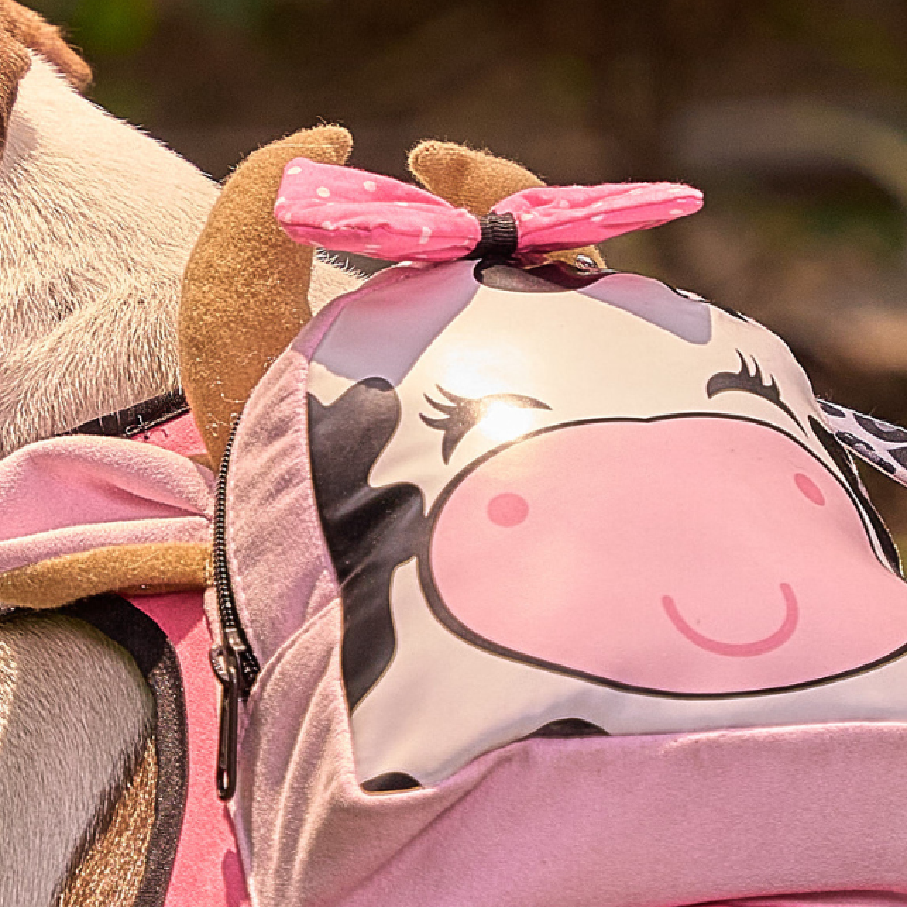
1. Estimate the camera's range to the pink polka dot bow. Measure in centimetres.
The camera is 57.9 centimetres from the pink polka dot bow.
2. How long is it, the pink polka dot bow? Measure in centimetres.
My estimate is 9.0 centimetres.
